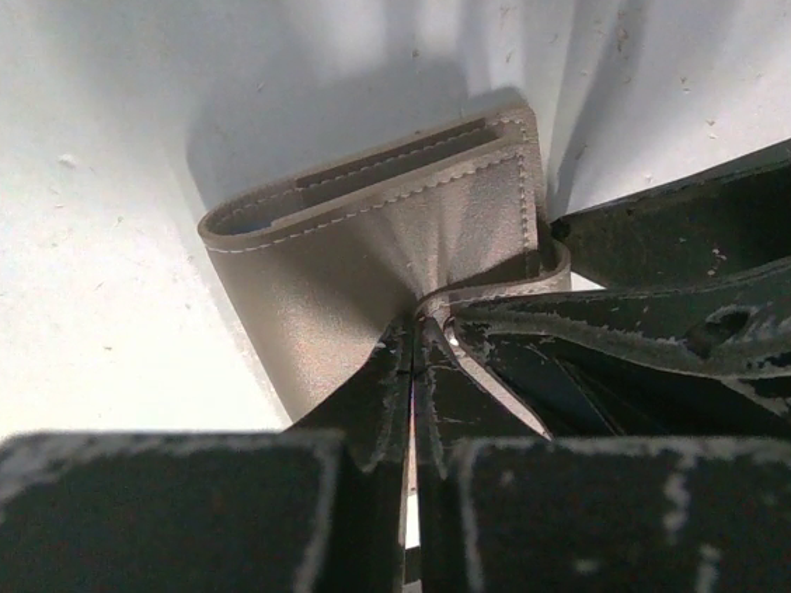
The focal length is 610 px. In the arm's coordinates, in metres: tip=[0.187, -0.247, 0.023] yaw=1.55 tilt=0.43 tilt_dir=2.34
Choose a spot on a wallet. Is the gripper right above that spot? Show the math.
Wallet: at (401, 232)
Where the gripper would land: (396, 298)
Gap right in the image ≈ -0.002 m
Gap up in the image ≈ 0.028 m
Image right, in the arm's axes = (cos(yaw), sin(yaw)) = (cos(1.55), sin(1.55)) = (0.021, 1.000)
Image up, in the arm's axes = (-sin(yaw), cos(yaw)) = (-1.000, 0.021)
Move = gap right · image right + gap up · image up = -0.002 · (0.021, 1.000) + 0.028 · (-1.000, 0.021) = (-0.028, -0.001) m
Goal = tip + move = (0.187, -0.247) + (-0.028, -0.001) = (0.159, -0.248) m
Distance to move = √((-0.028)² + (-0.001)²) = 0.028 m
Lined up (within 0.02 m)? 0.028 ≥ 0.02, so no
